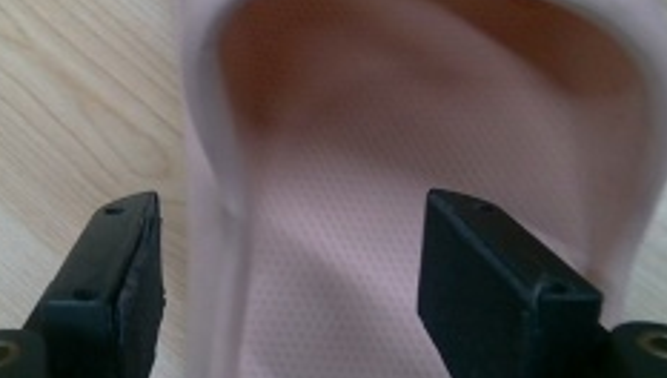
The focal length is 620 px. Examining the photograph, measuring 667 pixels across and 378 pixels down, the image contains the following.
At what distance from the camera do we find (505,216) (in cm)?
9.2

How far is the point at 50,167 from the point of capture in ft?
0.508

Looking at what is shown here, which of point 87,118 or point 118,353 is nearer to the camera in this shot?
point 118,353

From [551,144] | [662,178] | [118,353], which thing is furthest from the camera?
[551,144]

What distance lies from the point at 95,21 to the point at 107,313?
0.118 metres

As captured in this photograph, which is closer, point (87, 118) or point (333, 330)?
point (333, 330)

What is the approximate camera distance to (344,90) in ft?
0.475

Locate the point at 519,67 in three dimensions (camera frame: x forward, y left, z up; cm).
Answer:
(14.8, -4.1, 2.7)

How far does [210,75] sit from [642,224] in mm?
86

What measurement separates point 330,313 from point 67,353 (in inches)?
2.69

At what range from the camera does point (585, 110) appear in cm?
13.9

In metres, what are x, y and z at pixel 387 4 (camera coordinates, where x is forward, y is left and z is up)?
(0.150, -0.012, 0.044)

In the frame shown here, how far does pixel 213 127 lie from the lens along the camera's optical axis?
0.103 meters

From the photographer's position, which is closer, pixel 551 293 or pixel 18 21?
pixel 551 293

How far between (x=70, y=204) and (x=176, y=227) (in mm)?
29

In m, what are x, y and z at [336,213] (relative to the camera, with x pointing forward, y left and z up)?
(0.135, 0.000, -0.005)

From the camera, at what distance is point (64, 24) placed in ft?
0.528

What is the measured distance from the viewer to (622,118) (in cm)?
12.1

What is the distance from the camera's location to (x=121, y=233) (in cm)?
8.6

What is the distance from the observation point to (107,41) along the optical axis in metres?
0.162

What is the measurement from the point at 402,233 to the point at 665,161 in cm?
4.9

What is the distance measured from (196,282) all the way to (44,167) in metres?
0.052

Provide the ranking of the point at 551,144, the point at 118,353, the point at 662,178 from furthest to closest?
the point at 551,144, the point at 662,178, the point at 118,353
